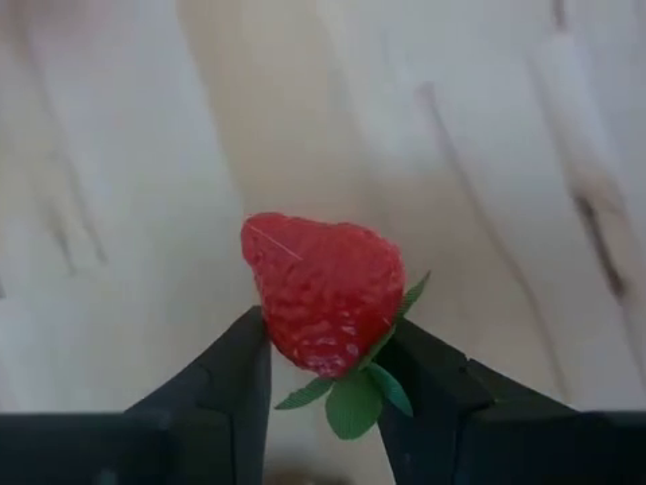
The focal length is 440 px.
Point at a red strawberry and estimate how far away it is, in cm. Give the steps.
Location: (329, 271)
Opposite edges: (307, 368), (327, 224)
Size in pixels = √((327 - 307)² + (368 - 224)²) = 145 px
Actual size ≈ 3.1 cm
Distance = focal length · actual size / size in pixels = 440 · 3.1 / 145 = 9.4 cm
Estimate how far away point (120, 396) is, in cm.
12.9
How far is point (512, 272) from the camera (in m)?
0.11
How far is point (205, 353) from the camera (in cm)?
7.7
